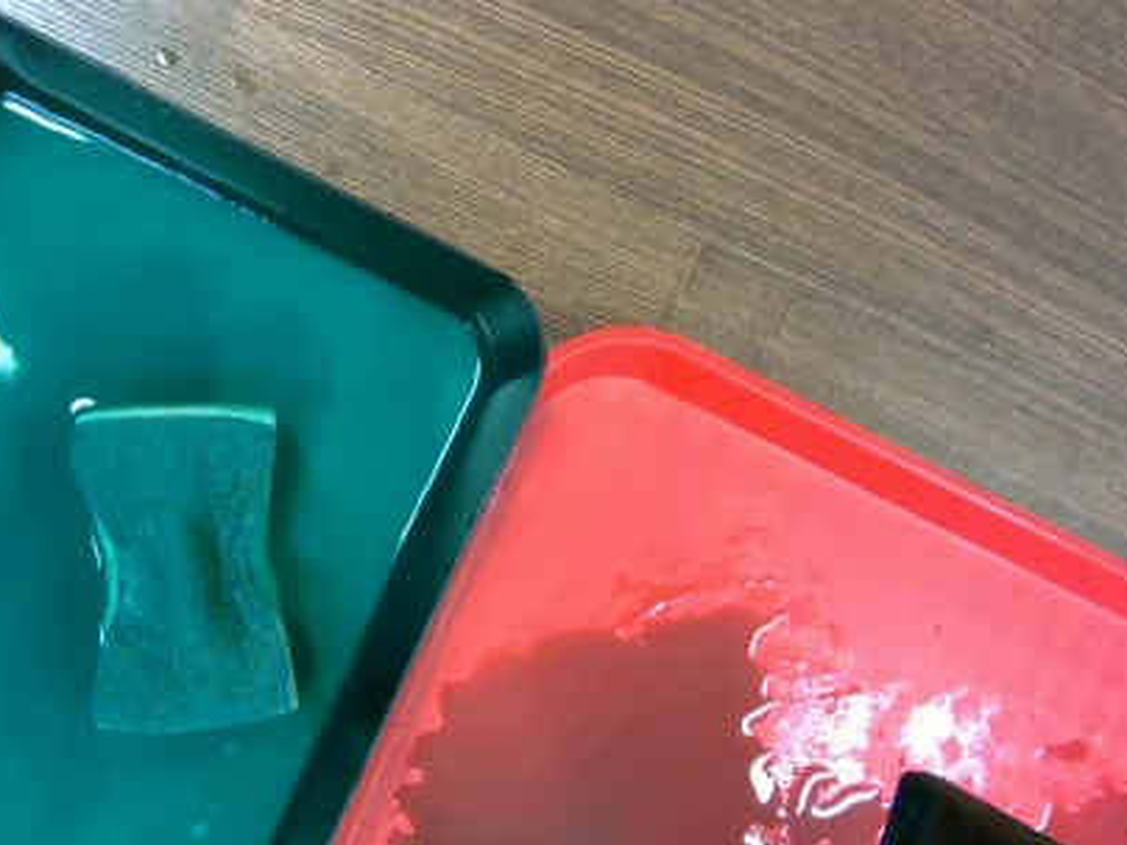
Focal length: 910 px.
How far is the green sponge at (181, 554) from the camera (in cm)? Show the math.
Actual span ~ 8.9 cm
Edge pixels: (170, 407), (196, 729)
Span in the image = sqrt((196 - 170)**2 + (729 - 407)**2) = 323 px
Distance = focal length * actual span / span in the image = 910 * 8.9 / 323 = 25.1 cm
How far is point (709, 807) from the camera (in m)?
0.31
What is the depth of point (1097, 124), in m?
0.32
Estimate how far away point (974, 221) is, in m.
0.32
